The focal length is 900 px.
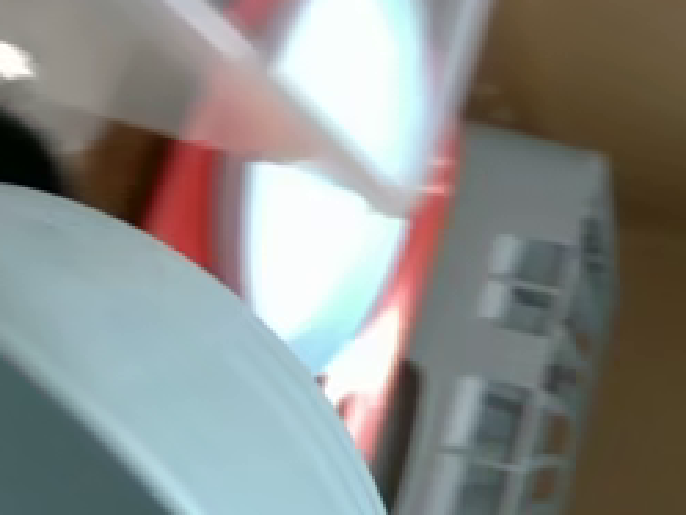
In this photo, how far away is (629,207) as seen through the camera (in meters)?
1.060

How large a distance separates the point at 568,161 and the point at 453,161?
0.249ft

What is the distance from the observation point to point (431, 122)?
0.214 meters

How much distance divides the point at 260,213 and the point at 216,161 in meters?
0.050

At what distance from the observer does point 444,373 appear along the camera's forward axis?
1.869 ft

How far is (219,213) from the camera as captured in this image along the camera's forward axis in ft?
1.041

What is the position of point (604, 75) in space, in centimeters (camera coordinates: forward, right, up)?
(77.7, 23.0, 16.0)

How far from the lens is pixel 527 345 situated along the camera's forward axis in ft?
1.840

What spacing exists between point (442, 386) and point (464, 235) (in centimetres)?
10.0

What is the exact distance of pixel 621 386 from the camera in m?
1.079

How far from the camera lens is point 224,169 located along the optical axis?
31.2 centimetres

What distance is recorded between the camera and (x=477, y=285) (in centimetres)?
57.5

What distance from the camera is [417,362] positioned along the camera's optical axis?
1.885ft

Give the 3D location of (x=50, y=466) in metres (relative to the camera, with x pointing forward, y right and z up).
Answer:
(0.106, -0.034, -0.024)

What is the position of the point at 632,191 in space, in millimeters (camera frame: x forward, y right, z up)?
(1000, 329, 75)

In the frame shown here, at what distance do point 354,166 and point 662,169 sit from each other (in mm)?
804

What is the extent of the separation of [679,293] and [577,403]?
19.8 centimetres
